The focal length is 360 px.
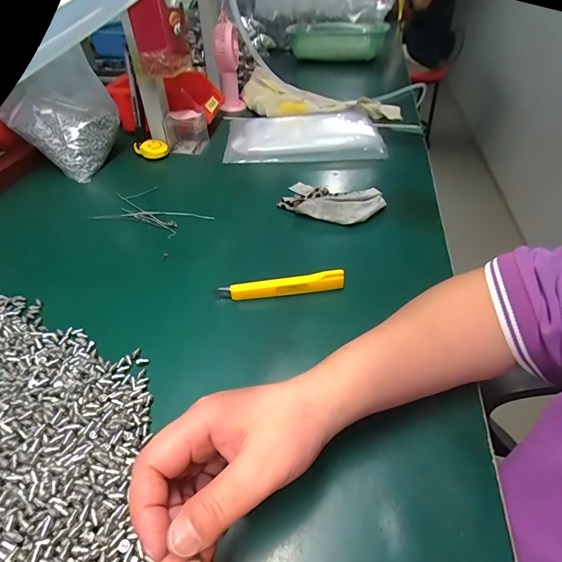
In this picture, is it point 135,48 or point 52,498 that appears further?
point 135,48

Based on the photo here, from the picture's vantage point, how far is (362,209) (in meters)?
0.453

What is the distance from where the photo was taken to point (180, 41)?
0.544 metres

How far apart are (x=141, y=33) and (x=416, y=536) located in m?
0.635

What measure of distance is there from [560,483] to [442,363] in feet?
0.290

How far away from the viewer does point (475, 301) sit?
0.931ft

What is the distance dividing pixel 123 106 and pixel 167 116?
100mm

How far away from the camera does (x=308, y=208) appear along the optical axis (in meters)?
0.459

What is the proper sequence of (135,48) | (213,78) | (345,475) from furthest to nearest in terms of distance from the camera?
(213,78)
(135,48)
(345,475)

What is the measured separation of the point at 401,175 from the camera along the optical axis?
1.801ft

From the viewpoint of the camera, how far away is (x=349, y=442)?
0.258m

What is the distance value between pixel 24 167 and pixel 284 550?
2.196 feet

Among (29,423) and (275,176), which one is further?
(275,176)

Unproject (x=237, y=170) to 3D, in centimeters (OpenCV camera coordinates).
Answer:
(-6.7, -17.0, 55.2)

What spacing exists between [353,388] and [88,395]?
206mm

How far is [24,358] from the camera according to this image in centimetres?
30.8

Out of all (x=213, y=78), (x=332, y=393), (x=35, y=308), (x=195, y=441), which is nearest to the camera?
(x=195, y=441)

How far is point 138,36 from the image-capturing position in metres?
0.505

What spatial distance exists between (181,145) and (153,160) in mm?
60

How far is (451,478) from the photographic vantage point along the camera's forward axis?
24.0cm

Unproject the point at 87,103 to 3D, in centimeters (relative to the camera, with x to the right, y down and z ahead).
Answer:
(-29.2, -26.9, 54.3)

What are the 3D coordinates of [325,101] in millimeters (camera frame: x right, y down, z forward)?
(91, -362, 726)

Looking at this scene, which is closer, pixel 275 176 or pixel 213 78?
pixel 275 176
